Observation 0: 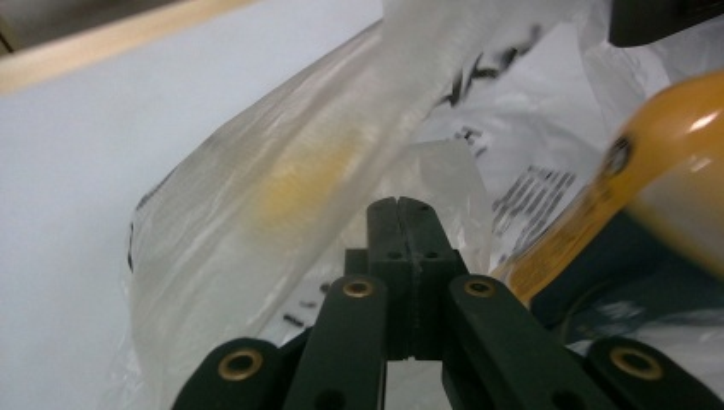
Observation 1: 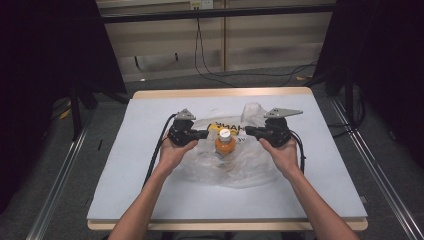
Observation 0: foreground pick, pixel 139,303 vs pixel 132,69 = Pixel 139,303.
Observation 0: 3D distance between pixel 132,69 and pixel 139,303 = 6.9in.
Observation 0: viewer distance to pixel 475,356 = 2.3in.
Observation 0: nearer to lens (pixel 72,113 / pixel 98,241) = Pixel 98,241.
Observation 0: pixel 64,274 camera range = 6.7in.
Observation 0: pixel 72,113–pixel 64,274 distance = 4.4in.
